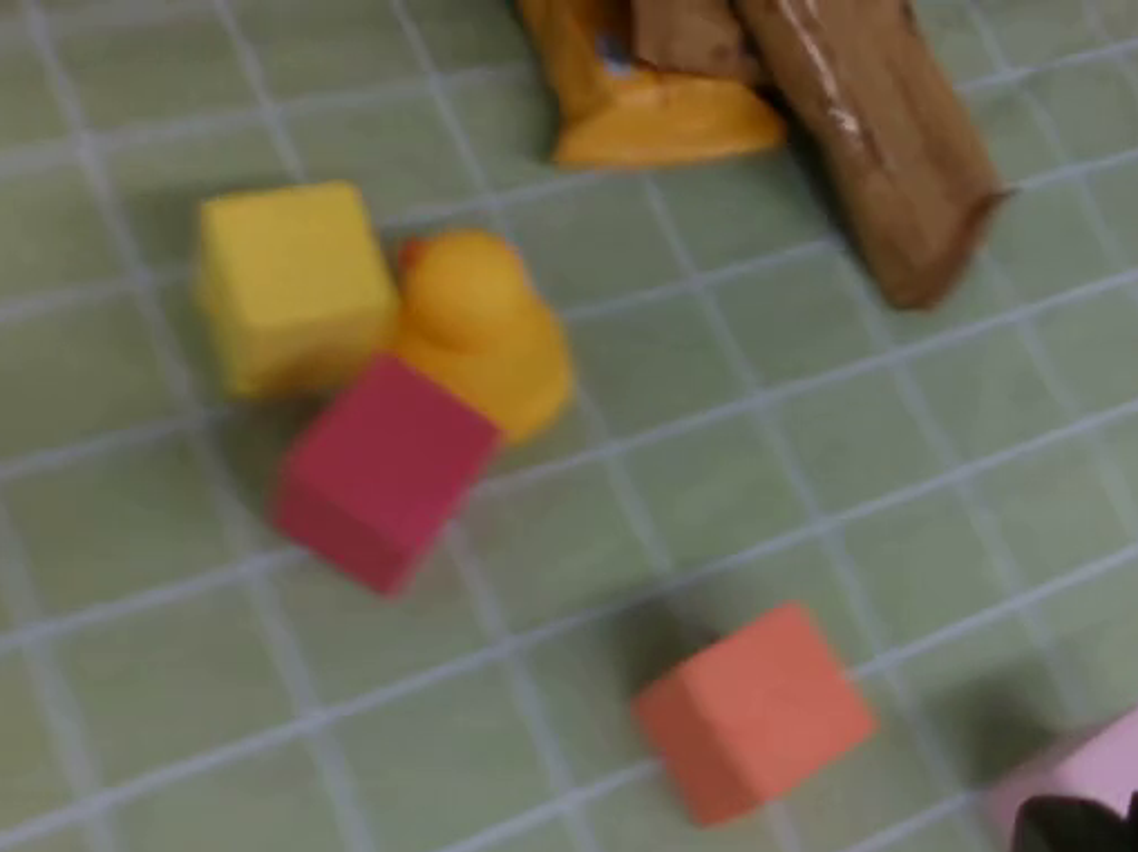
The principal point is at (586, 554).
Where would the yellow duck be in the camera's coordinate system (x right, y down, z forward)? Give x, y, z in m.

[-0.026, -0.054, 0.324]

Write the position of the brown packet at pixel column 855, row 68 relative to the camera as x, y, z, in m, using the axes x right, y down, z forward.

[0.080, -0.145, 0.405]

